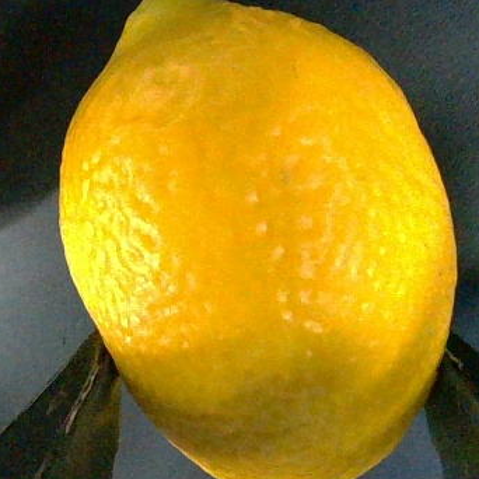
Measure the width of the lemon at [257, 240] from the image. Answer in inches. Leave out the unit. 2.4
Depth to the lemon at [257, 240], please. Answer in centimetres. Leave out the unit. 6.9
